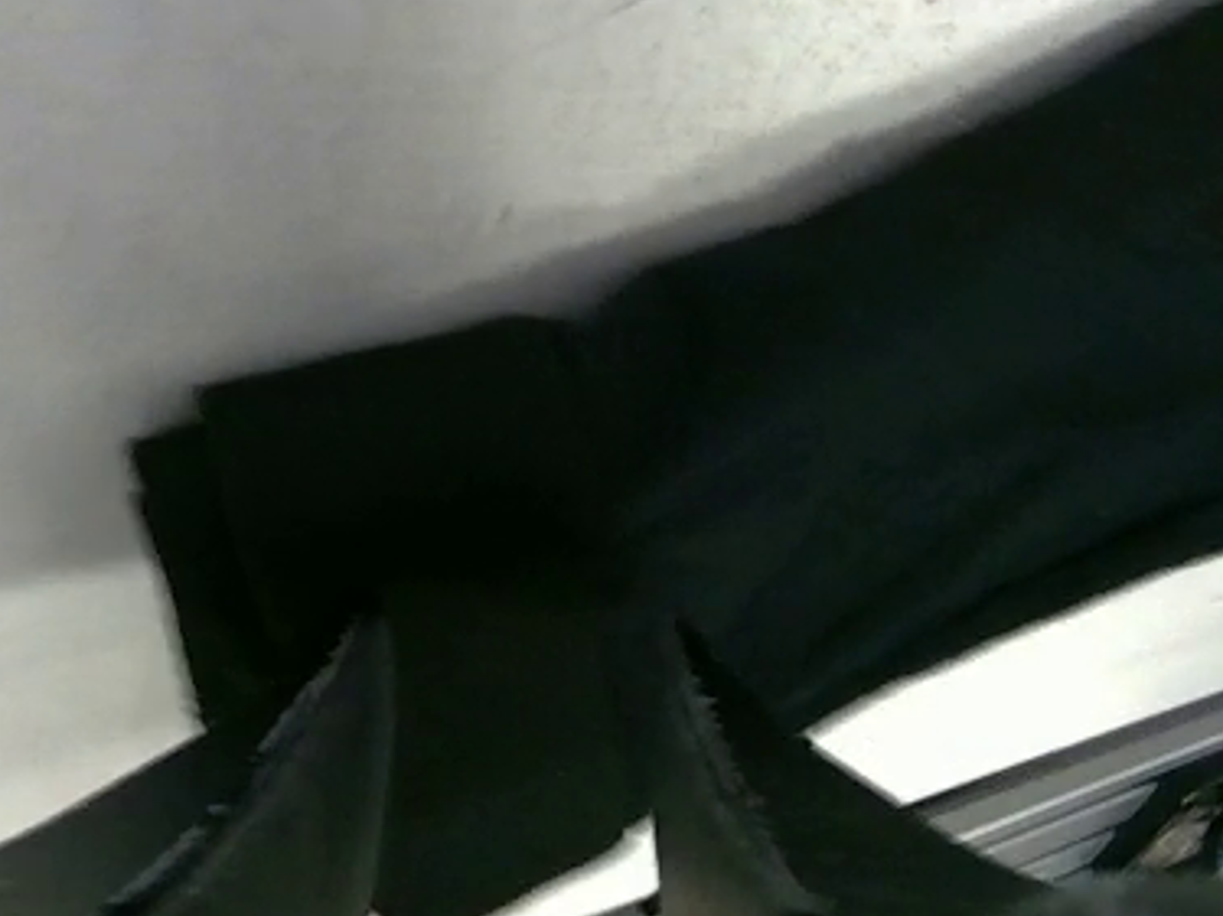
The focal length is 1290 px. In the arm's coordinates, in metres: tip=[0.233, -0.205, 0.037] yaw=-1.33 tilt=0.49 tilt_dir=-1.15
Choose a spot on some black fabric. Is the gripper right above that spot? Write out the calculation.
Black fabric: at (1139, 330)
Spot straight below the gripper: (503, 609)
Offset right in the picture: about 0.109 m
Offset up in the picture: about -0.002 m
Picture right, in the arm's axes = (cos(yaw), sin(yaw)) = (cos(-1.33), sin(-1.33)) = (0.238, -0.971)
Picture up, in the arm's axes = (-sin(yaw), cos(yaw)) = (0.971, 0.238)
Move = offset right * picture right + offset up * picture up = 0.109 * (0.238, -0.971) + (-0.002) * (0.971, 0.238) = (0.024, -0.106) m
Goal = tip + move = (0.233, -0.205) + (0.024, -0.106) = (0.257, -0.311) m
Length of the move = sqrt(0.024^2 + (-0.106)^2) = 0.109 m
Lined up (within 0.02 m)? 0.109 >= 0.02, so no
